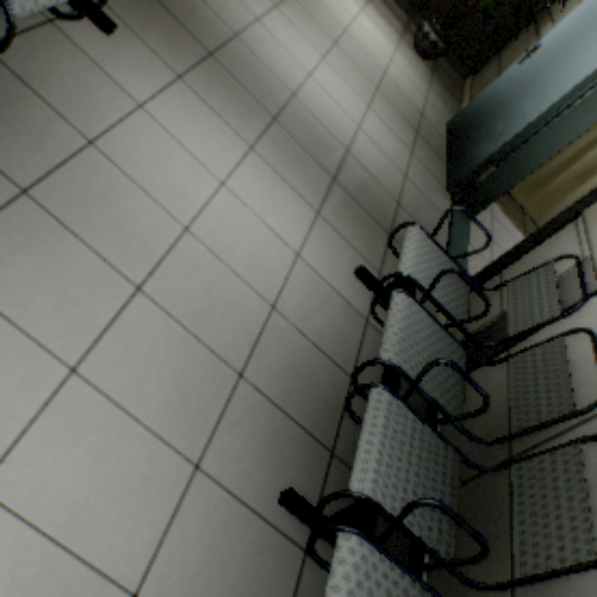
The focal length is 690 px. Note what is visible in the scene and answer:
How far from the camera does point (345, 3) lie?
22.3 feet

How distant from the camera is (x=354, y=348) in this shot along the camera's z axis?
11.0ft

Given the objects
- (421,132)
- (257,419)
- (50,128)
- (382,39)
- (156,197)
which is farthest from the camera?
(382,39)

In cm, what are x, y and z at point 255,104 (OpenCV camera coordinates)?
(-25, -110, 413)

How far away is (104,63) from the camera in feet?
10.7

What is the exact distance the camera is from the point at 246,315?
2.90m

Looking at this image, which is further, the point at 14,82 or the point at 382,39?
the point at 382,39

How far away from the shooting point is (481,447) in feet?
9.50

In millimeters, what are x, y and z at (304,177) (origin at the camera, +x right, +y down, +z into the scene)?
(40, -668, 4036)

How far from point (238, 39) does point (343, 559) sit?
11.8 ft

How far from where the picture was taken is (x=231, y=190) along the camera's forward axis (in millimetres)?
3392

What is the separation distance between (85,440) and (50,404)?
145 mm

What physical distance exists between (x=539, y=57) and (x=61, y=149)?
4.63 metres

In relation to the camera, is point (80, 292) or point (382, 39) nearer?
point (80, 292)

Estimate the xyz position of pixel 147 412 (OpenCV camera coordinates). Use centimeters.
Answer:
(-49, 38, 223)

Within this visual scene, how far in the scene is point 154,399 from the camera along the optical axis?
7.47ft

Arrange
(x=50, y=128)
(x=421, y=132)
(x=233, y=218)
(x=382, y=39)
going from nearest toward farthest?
(x=50, y=128), (x=233, y=218), (x=421, y=132), (x=382, y=39)

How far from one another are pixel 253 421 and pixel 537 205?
4756mm

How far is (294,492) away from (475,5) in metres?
6.60

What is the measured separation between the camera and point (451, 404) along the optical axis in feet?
8.76

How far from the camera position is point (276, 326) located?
3001 millimetres

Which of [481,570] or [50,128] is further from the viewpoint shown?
[50,128]

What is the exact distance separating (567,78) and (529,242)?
6.37 feet
